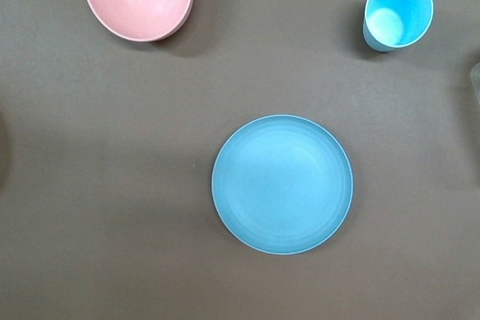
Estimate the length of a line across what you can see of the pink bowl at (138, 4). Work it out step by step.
Actual span ≈ 12.4 cm
Edges: (90, 9), (190, 9)
Apparent span = 190 − 90 = 100 px
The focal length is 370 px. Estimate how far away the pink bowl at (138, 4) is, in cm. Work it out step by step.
Depth = focal length × actual span ÷ apparent span = 370 × 12.4 ÷ 100 = 45.9 cm
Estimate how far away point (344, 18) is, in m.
0.493
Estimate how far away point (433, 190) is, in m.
0.536
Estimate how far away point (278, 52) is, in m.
0.504
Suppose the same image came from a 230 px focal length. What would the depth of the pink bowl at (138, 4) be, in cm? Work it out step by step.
Depth = focal length × actual span ÷ apparent span = 230 × 12.4 ÷ 100 = 28.5 cm
